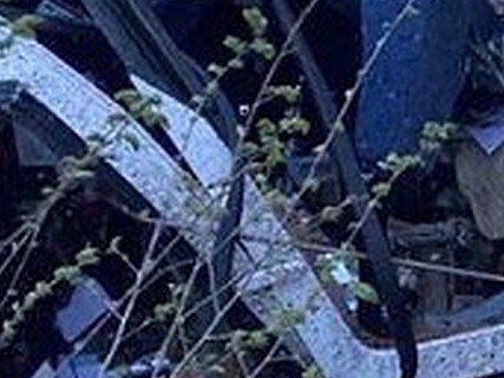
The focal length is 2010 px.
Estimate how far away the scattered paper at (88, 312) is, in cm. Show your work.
Endpoints: (102, 285), (64, 342)
Physical size ≈ 13.6 cm
Size in the image = √((102 − 64)² + (342 − 285)²) = 69 px
Depth = focal length × physical size / size in the image = 2010 × 13.6 / 69 = 396.2 cm
